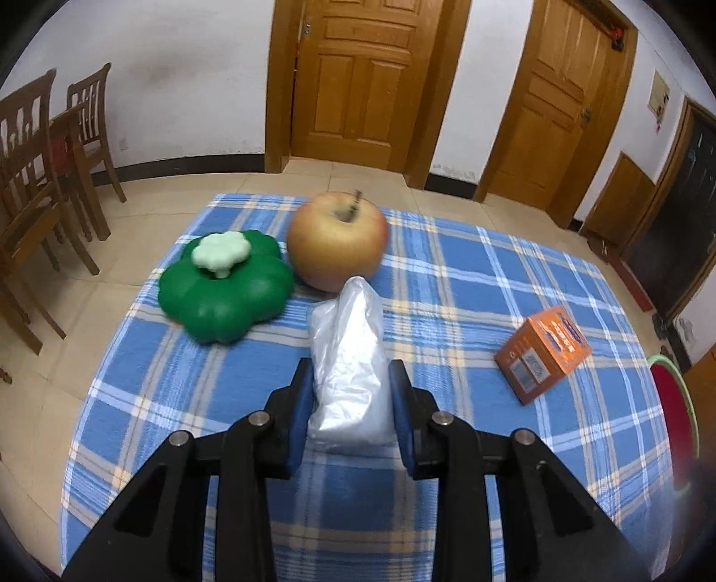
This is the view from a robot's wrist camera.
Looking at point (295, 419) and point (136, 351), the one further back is point (136, 351).
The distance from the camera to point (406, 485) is 0.113 m.
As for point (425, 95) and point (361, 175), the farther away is point (361, 175).
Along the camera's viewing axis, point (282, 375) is 0.146 m out.
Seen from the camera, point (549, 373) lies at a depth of 0.126 m.
